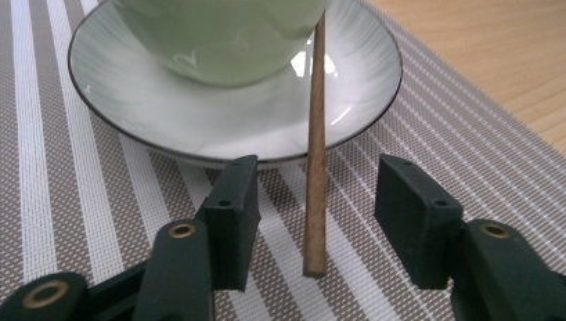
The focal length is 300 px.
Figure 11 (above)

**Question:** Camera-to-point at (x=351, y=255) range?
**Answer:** That's 13.3 cm.

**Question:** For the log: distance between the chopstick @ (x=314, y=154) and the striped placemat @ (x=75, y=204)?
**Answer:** Somewhere around 11.4 cm.

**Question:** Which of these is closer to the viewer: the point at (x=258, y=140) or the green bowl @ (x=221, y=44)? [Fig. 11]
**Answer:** The closer one is the green bowl @ (x=221, y=44).

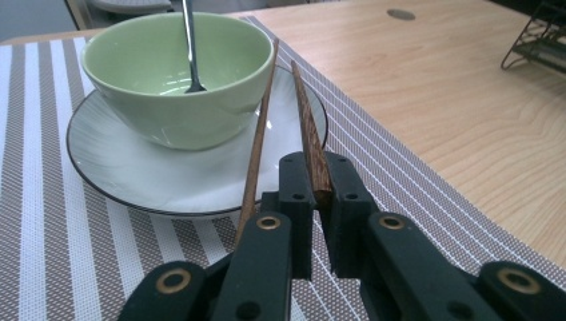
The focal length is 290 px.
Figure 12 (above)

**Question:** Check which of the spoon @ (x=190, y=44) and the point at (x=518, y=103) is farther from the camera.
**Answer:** I think the point at (x=518, y=103).

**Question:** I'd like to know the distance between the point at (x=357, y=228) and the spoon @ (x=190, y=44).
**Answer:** Just about 20.6 cm.

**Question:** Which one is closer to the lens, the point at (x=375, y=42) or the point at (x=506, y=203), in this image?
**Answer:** The point at (x=506, y=203), by the look of it.

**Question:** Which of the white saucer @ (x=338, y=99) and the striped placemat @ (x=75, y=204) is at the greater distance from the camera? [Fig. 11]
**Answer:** Looks like the white saucer.

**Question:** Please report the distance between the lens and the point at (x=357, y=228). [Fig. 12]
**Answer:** 7.9 cm from the camera.

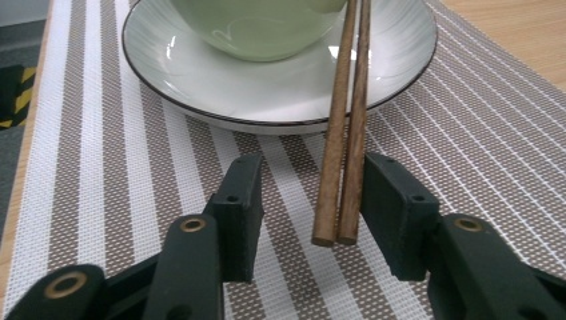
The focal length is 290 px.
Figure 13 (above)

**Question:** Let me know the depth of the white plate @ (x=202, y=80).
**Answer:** Looks like 17.1 cm.

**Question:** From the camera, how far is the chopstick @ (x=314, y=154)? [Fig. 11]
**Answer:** Close to 9.5 cm.

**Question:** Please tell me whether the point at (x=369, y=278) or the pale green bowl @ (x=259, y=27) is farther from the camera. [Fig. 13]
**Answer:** I think the pale green bowl @ (x=259, y=27).

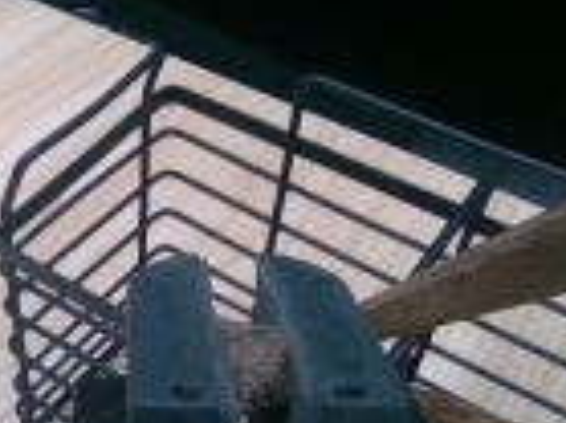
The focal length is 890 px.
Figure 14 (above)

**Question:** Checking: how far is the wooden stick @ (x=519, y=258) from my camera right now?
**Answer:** I'd estimate 7.7 cm.

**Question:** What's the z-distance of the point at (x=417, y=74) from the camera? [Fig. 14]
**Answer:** It's 131.6 cm away.

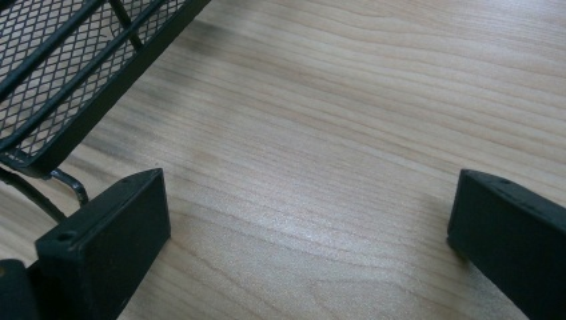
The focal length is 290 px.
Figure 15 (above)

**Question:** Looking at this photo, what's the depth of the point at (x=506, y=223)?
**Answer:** 6.6 cm.

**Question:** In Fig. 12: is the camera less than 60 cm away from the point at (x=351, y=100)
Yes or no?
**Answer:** yes

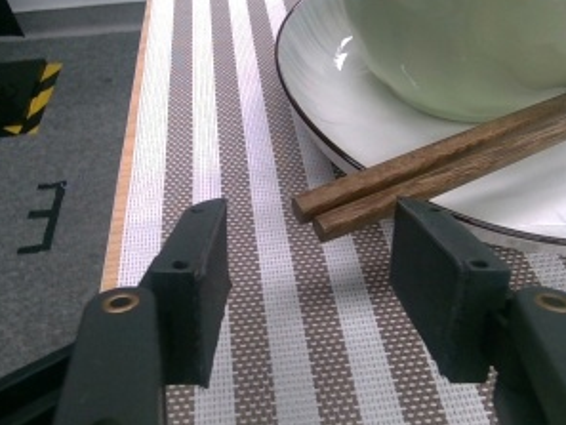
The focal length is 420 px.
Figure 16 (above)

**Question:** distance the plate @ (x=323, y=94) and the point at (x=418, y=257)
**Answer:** Roughly 11.3 cm in a straight line.

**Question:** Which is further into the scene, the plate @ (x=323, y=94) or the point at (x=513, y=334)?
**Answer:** It would be the plate @ (x=323, y=94).

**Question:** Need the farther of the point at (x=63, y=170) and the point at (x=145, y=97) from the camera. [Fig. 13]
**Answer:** My answer is the point at (x=145, y=97).

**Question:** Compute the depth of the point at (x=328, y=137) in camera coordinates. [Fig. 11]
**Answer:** About 15.0 cm.

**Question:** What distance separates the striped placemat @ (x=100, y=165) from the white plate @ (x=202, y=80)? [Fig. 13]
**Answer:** Close to 7.2 cm.

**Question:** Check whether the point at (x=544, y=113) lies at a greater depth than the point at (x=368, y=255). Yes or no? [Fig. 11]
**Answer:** yes

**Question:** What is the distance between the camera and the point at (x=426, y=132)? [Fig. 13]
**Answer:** 15.9 cm from the camera.

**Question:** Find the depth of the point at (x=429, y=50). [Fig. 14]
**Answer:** 128.4 cm from the camera.

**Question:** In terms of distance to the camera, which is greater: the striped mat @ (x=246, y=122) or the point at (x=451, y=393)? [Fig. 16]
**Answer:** The striped mat @ (x=246, y=122) is further away.

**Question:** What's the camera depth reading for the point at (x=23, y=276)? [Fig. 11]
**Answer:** Close to 11.7 cm.

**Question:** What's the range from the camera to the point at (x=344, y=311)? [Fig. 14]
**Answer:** It's roughly 9.7 cm from the lens.

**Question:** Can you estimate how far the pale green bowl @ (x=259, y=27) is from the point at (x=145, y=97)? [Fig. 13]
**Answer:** roughly 8.5 cm

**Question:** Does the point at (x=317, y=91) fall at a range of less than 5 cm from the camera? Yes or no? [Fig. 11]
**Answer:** no

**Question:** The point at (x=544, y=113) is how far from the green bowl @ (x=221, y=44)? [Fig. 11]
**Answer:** Just about 21.9 cm.

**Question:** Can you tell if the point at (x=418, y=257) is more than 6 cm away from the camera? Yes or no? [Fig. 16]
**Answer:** yes

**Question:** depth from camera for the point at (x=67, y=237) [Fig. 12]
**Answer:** That's 17.0 cm.

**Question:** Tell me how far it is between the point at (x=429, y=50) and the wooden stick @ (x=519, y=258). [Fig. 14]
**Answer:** Around 124.0 cm.

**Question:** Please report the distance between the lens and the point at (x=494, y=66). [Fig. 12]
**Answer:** The point at (x=494, y=66) sits about 38.1 cm away.

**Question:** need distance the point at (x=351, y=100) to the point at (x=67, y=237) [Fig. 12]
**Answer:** Around 25.8 cm.

